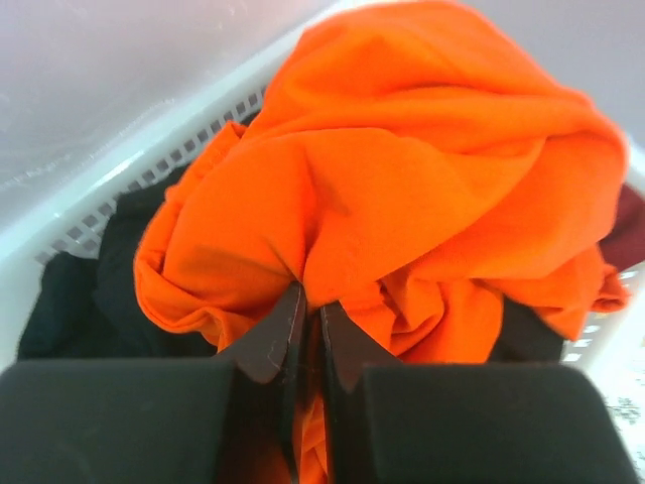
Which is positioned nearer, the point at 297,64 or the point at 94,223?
the point at 297,64

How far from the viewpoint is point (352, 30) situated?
6.81 inches

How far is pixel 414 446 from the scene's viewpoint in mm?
32

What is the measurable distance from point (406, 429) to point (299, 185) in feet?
0.355

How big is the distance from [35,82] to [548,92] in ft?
0.740

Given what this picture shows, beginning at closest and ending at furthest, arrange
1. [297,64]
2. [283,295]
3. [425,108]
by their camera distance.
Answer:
[283,295], [425,108], [297,64]

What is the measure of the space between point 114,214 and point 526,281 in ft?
0.707

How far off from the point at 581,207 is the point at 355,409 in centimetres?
15.7

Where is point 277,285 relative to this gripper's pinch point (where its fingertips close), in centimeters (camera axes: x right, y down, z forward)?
(-1.1, -0.5, -1.8)

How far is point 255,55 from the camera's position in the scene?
251 mm

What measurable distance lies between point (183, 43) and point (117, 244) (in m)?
0.116

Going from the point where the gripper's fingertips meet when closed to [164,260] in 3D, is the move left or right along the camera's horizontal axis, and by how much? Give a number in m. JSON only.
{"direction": "left", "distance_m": 0.053}

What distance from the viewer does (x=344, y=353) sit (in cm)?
8.2

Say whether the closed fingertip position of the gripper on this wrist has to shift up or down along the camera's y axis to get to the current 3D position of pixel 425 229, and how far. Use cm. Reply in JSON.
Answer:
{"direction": "up", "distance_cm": 2.3}

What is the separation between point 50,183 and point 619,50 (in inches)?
14.12

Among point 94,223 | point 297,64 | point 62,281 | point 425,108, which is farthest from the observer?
point 94,223

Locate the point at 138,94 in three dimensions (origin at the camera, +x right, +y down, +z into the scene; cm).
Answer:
(-9.7, -8.4, 21.6)

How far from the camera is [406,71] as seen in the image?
168 millimetres

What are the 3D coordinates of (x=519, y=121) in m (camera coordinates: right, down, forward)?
(0.082, -0.050, 0.156)

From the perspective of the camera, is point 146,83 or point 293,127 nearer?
point 293,127

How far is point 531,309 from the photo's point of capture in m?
0.181

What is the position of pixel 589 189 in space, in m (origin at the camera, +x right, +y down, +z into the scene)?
(0.114, -0.023, 0.162)

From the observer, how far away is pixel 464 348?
0.167m

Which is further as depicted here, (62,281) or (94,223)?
(94,223)

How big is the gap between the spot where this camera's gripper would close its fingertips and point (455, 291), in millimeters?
62

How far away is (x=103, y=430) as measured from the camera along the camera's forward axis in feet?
0.099

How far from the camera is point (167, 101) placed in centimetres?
23.4
